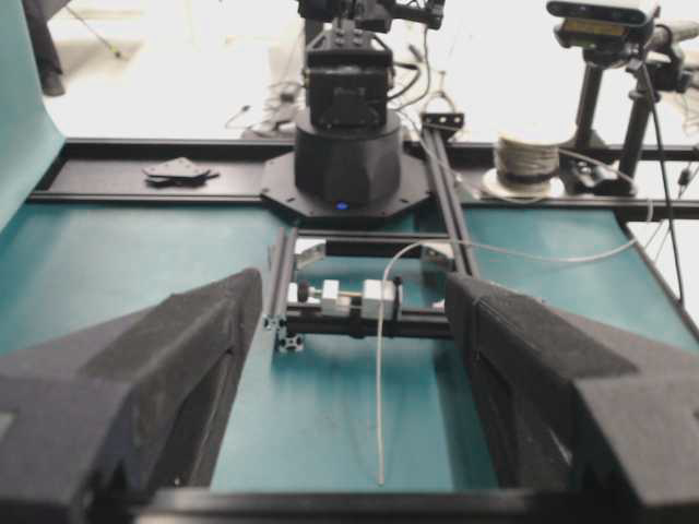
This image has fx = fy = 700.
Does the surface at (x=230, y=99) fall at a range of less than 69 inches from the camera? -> No
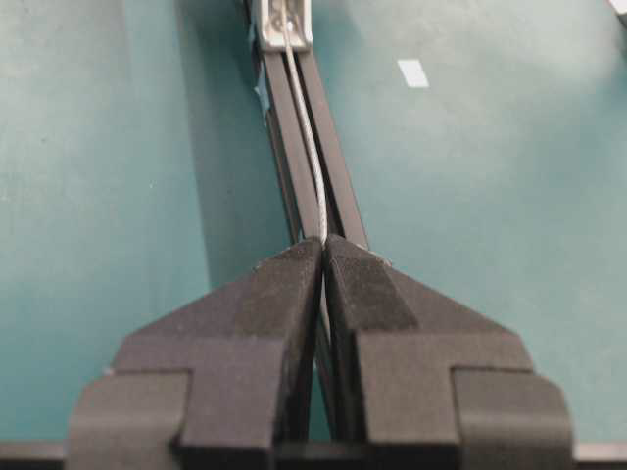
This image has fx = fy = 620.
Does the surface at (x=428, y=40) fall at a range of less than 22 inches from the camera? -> Yes
